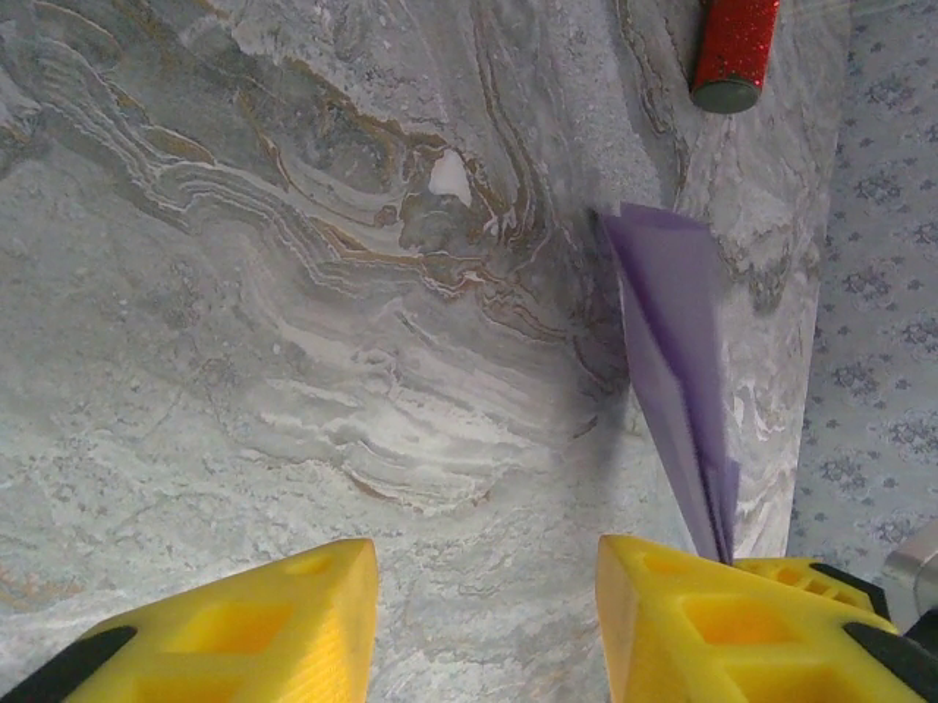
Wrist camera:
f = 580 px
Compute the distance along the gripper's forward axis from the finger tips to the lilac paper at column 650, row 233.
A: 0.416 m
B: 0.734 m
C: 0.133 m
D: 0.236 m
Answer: D
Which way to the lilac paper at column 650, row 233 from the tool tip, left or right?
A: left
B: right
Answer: B
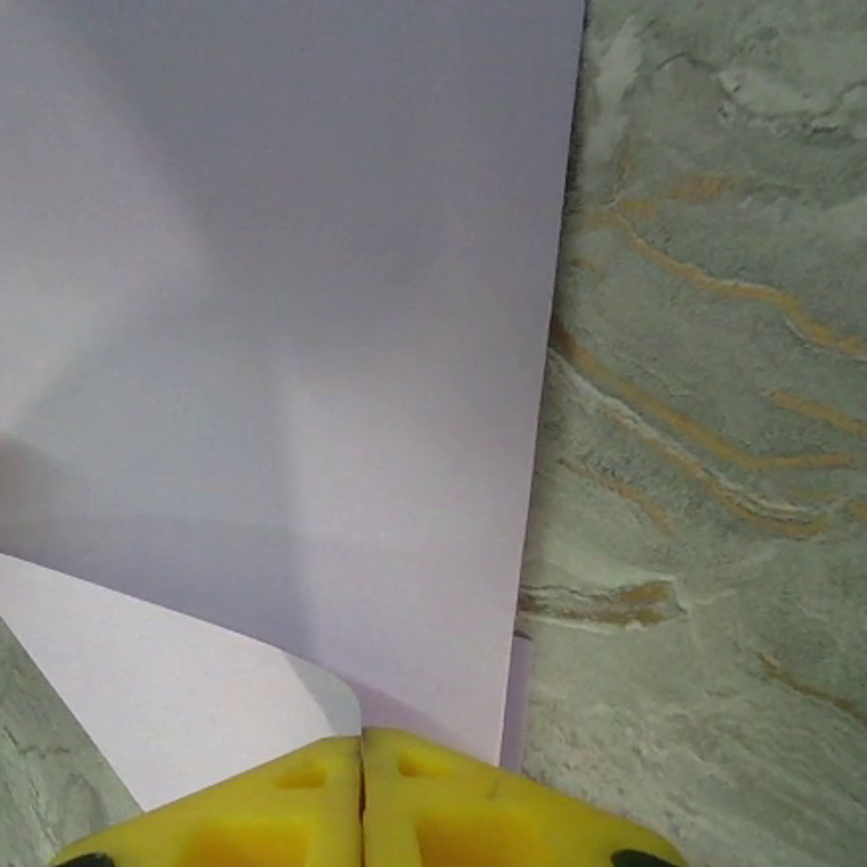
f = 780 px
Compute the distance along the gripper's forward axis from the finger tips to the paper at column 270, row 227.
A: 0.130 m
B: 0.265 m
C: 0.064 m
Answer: C
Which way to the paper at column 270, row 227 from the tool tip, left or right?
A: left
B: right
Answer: A
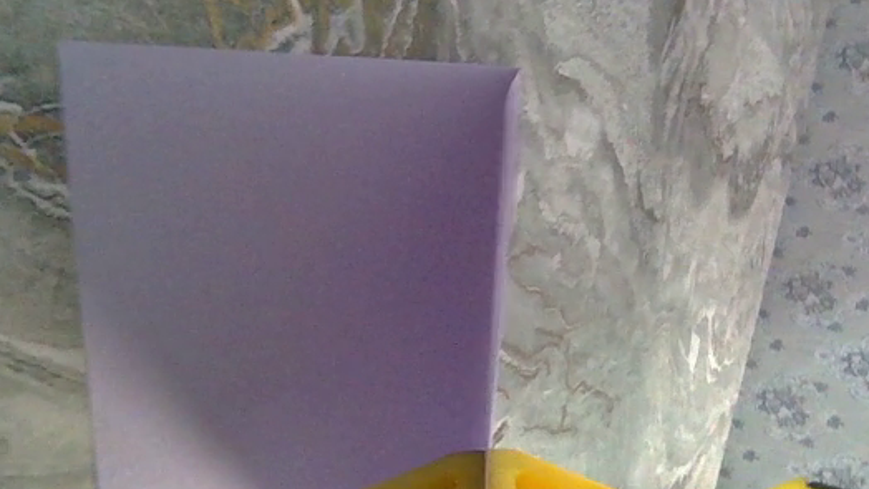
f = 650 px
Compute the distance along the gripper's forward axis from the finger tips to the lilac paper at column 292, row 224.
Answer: 0.022 m
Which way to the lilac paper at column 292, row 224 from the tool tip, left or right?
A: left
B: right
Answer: A
